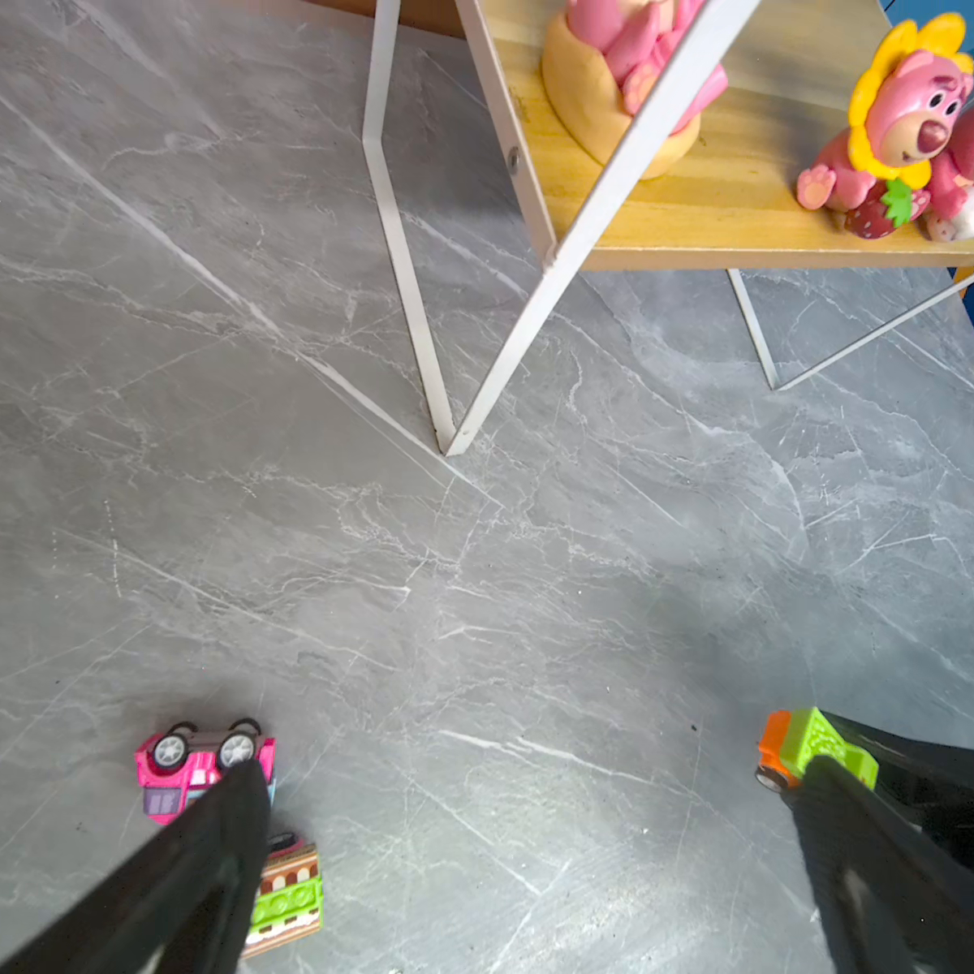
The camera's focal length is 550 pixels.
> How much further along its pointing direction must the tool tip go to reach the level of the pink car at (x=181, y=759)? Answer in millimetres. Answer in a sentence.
Along where the gripper points, the separation between its tips and the pink car at (x=181, y=759) is 77 millimetres.
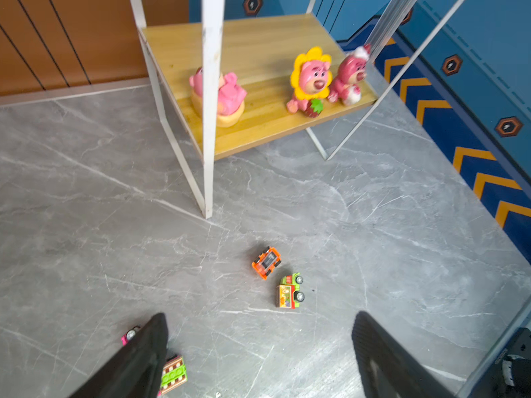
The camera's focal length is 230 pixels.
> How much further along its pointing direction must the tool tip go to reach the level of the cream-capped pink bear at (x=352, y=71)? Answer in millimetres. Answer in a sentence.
Along where the gripper points, the separation between its tips and the cream-capped pink bear at (x=352, y=71) is 256 millimetres.
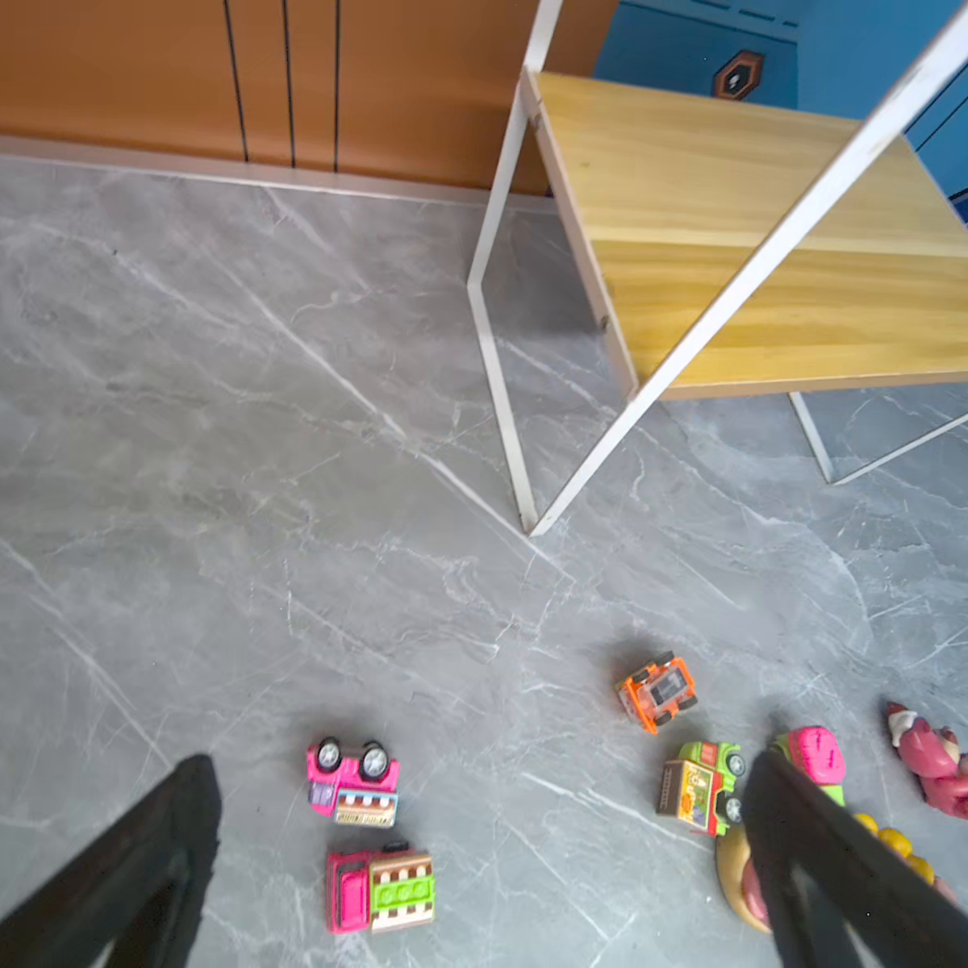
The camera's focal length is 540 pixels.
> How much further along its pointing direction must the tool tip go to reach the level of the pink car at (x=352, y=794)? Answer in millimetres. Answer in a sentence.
Along where the gripper points, the separation between its tips and the pink car at (x=352, y=794) is 109 millimetres.
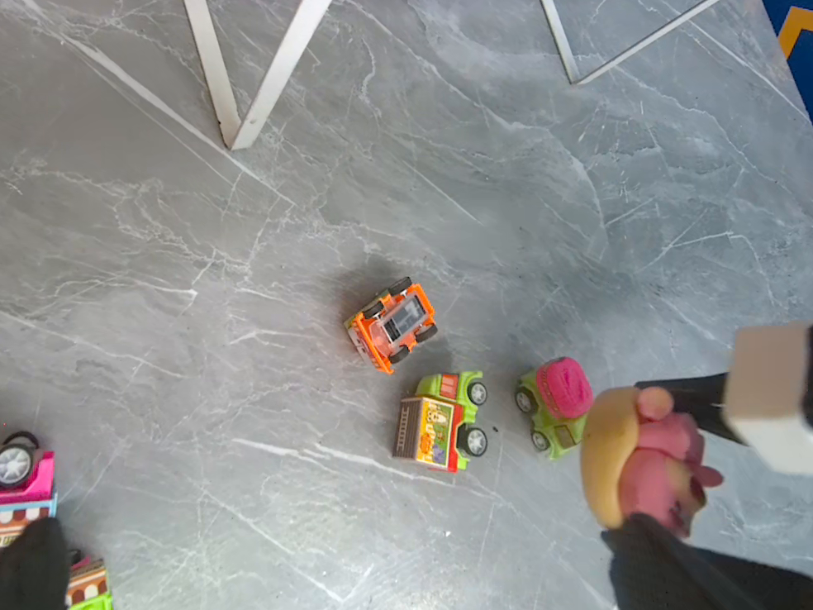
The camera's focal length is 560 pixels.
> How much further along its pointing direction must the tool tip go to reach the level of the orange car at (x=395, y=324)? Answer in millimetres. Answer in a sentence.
Along where the gripper points, the separation between its tips and the orange car at (x=395, y=324) is 164 millimetres.
